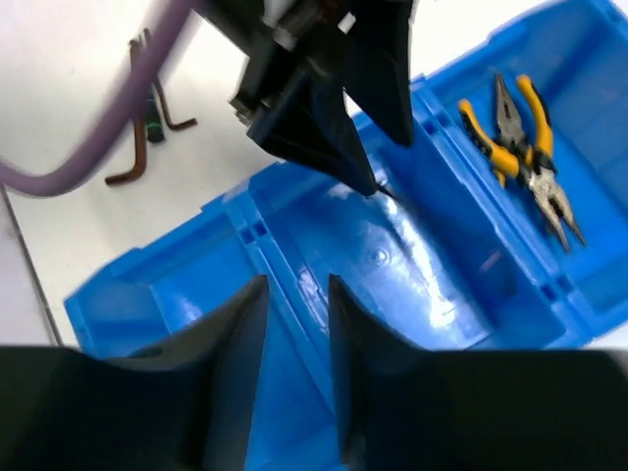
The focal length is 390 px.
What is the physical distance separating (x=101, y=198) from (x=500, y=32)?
436 millimetres

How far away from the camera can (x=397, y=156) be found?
0.362 m

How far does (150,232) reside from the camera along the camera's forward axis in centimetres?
40.9

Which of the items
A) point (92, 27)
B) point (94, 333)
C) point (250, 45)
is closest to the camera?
point (250, 45)

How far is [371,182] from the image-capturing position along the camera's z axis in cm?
23.2

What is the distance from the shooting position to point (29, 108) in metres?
0.465

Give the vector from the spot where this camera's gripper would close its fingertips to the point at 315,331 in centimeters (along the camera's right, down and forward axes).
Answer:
(0.7, 4.3, 10.7)

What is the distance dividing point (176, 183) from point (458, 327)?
1.053ft

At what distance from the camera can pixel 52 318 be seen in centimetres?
40.7

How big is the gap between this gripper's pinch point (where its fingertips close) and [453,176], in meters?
0.168

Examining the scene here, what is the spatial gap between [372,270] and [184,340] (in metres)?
0.294

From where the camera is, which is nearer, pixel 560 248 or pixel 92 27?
pixel 560 248

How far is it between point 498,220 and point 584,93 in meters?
0.168

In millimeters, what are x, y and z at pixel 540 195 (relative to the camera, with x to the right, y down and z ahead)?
(197, -40, 333)

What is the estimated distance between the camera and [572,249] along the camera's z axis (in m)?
0.342

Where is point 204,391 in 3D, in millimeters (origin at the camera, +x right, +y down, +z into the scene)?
(-17, 24, 61)

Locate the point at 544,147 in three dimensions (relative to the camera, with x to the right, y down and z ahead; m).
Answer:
(0.204, -0.083, 0.338)

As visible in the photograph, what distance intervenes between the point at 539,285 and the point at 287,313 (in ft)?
0.538

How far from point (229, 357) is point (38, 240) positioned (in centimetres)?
45.7

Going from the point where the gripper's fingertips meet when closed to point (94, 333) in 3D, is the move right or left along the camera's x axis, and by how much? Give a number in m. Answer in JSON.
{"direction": "left", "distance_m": 0.156}

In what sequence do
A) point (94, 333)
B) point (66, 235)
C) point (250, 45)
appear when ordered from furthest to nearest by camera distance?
1. point (66, 235)
2. point (94, 333)
3. point (250, 45)

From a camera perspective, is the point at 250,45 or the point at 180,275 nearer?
the point at 250,45

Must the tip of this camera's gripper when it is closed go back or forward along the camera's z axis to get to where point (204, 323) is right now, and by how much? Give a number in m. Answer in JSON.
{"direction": "back", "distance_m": 0.054}

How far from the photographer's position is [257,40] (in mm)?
162

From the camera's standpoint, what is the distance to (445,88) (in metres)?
0.354

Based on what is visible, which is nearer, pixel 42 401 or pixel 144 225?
pixel 42 401

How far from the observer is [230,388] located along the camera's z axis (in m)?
0.078
